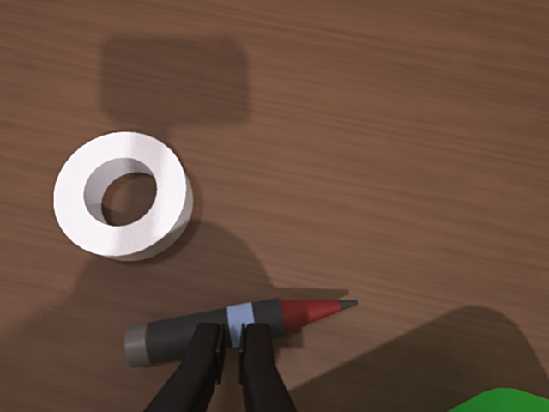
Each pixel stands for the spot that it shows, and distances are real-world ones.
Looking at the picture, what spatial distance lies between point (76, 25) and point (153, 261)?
14.2 cm

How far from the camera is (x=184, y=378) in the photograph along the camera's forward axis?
11.4 cm

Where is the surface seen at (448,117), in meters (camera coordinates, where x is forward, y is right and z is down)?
(0.201, 0.095, -0.048)

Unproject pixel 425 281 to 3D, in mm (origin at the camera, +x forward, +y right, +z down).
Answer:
(177, 73, 36)

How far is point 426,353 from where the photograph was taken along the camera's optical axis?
0.554 ft

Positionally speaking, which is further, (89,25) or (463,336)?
(89,25)

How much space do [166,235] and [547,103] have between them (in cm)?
21.6

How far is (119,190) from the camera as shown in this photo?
0.599 feet

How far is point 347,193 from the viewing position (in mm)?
187

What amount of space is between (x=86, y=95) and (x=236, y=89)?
3.12 inches

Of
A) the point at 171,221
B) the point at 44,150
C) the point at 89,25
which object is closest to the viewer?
the point at 171,221

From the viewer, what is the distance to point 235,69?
20.3cm

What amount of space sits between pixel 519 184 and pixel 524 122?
0.123ft

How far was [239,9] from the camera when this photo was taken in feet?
0.702

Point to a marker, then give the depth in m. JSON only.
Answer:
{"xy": [181, 329], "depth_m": 0.151}

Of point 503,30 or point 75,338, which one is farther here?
point 503,30

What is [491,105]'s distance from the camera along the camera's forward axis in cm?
20.4

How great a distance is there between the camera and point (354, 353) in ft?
0.549
